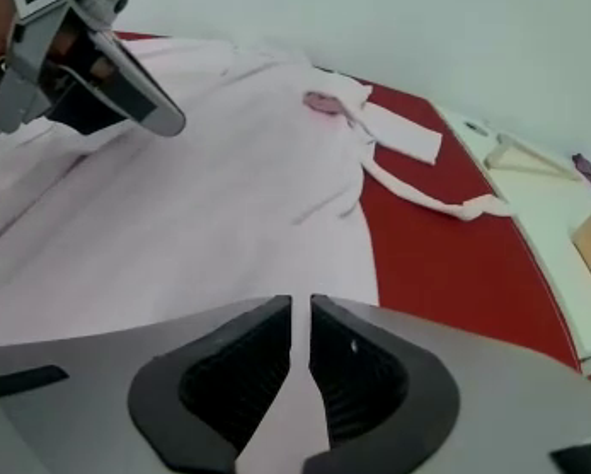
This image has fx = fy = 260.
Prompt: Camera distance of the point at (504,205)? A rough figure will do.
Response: 29 centimetres

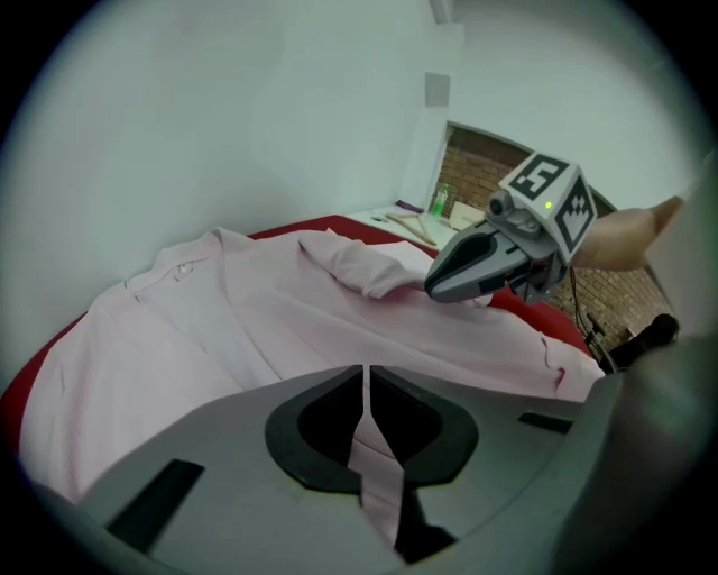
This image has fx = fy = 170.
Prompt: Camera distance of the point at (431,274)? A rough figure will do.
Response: 18 centimetres

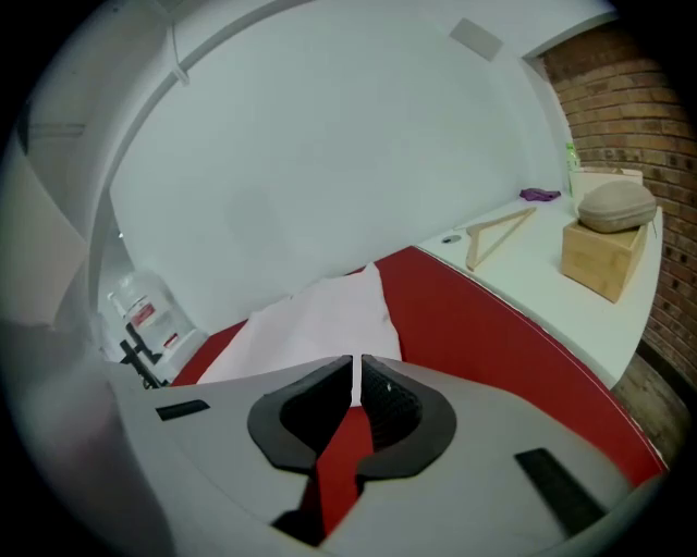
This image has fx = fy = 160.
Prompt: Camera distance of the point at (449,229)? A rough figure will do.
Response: 55 centimetres

